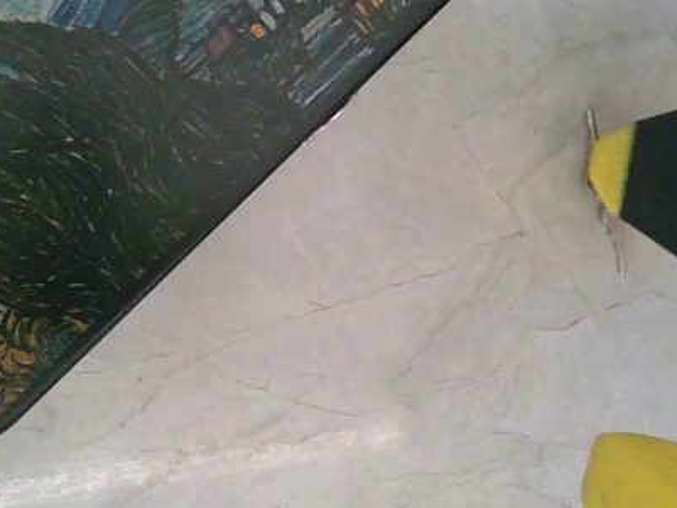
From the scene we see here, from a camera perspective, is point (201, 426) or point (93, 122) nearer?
point (93, 122)

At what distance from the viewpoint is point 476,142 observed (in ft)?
0.93

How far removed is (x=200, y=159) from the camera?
0.15 metres

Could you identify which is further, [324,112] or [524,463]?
[524,463]

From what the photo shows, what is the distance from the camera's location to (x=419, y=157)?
0.27 meters

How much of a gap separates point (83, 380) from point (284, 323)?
0.08 meters

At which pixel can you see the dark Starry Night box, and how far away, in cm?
[75,64], 13.9 cm

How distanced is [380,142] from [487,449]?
150 mm

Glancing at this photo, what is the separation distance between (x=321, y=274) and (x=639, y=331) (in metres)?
0.17

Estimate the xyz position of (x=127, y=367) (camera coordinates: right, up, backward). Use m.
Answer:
(-0.078, -0.042, -0.240)

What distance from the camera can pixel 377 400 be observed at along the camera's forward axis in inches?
11.24

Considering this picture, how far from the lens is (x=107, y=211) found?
0.482 feet

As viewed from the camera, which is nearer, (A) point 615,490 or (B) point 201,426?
(A) point 615,490

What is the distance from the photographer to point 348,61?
0.538ft

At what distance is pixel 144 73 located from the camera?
0.14 m

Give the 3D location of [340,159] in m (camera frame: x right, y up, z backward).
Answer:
(0.000, 0.037, -0.260)

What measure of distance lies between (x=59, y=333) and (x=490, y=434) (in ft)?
0.72

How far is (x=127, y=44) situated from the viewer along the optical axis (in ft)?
0.47
